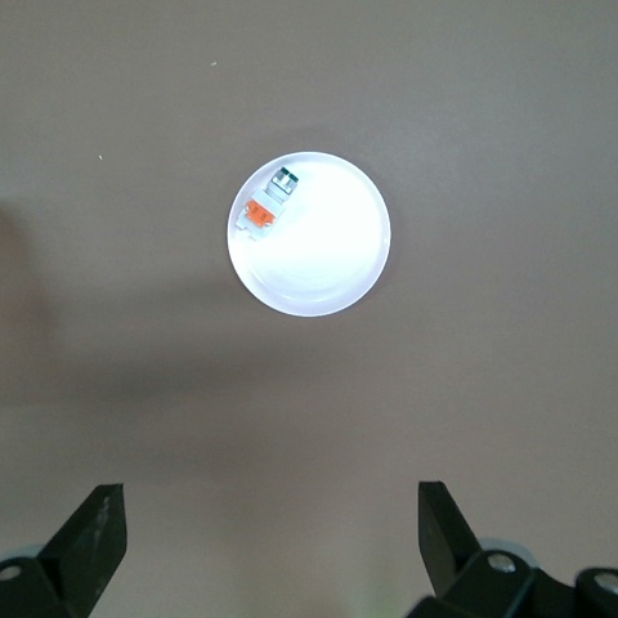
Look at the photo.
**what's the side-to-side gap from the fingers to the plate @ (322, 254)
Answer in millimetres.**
right 36 millimetres

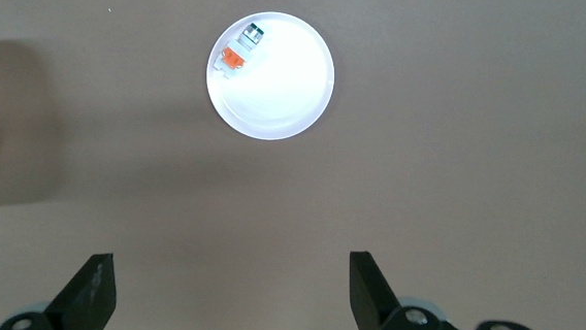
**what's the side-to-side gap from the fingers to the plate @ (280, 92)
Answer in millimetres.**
right 47 millimetres

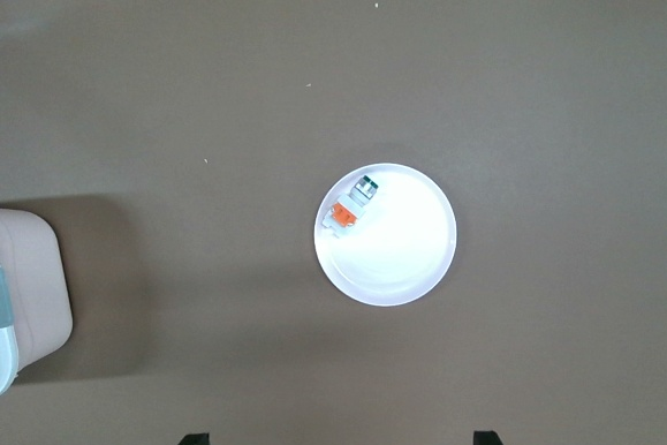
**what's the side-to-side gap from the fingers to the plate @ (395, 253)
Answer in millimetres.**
right 47 millimetres

